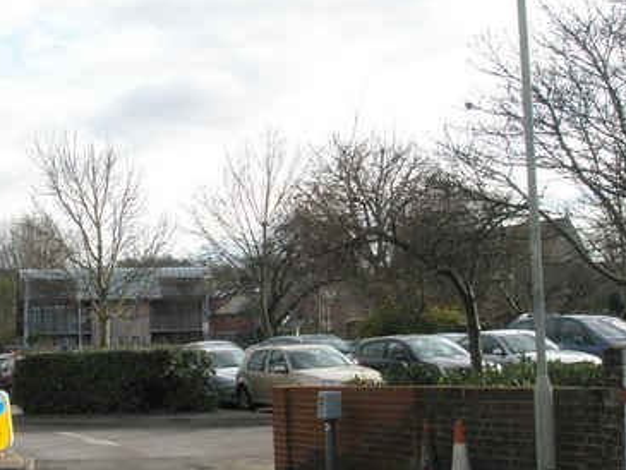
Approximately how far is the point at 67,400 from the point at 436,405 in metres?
16.1

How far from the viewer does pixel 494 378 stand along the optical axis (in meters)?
10.2

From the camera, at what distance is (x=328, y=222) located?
1644 cm

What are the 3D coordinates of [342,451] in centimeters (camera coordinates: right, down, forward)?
(34, 256, 1133)

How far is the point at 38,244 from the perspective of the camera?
136 feet

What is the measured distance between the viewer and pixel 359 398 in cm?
1121

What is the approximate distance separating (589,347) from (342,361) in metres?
5.84

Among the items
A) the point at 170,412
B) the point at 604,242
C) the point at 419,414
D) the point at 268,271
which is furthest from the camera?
the point at 268,271

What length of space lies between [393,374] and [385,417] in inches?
34.4

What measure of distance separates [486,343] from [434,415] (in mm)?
12187

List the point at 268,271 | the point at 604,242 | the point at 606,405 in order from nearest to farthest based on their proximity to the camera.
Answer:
1. the point at 606,405
2. the point at 604,242
3. the point at 268,271

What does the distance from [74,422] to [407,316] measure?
12.4 meters

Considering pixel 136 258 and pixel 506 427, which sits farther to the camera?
pixel 136 258

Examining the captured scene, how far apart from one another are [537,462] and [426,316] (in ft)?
75.2

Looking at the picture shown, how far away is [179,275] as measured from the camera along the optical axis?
73.6m

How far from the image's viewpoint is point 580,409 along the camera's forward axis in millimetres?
8550

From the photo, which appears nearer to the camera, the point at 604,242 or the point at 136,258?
the point at 604,242

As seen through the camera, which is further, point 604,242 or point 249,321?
point 249,321

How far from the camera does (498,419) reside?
9.40m

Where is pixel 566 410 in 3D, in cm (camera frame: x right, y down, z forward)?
(226, 157, 869)

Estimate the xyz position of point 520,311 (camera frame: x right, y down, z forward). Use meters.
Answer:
(7.82, 2.90, 36.98)

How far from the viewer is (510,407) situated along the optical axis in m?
9.28

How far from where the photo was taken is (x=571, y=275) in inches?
1014
